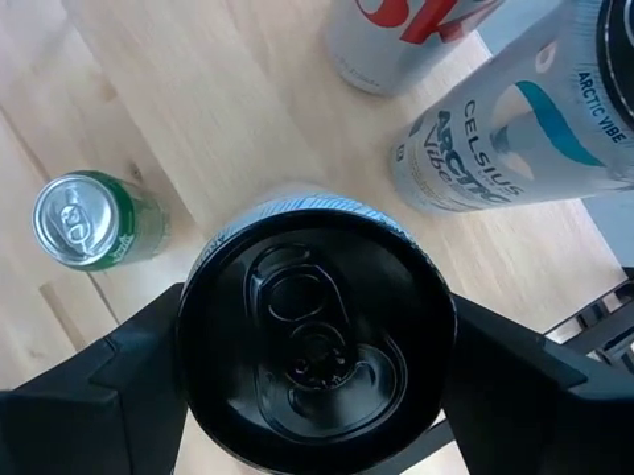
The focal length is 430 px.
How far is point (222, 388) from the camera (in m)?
0.08
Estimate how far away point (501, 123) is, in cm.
12.7
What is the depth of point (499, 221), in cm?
24.6
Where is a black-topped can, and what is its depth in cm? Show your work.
Pixel: (316, 327)
Edges: (177, 333), (455, 333)
Size in pixels = 455 - 177 = 278 px
Physical size: about 5.6 cm
Depth = focal length * physical size / size in pixels = 430 * 5.6 / 278 = 8.7 cm
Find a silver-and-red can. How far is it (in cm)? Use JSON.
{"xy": [392, 37], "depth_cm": 17.7}
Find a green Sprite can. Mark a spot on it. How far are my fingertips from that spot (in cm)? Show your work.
Where the fingertips would meet: at (320, 306), depth: about 10.9 cm
Green Sprite can: at (99, 219), depth: about 26.3 cm
Ahead = object depth - fingertip depth = 26.3 - 10.9 = 15.4 cm
Right of the fingertips: about -12.1 cm
Down from the fingertips: about -2.7 cm
Total distance = sqrt(ahead^2 + right^2 + down^2) = sqrt(15.4^2 + (-12.1)^2 + (-2.7)^2) = 19.8 cm
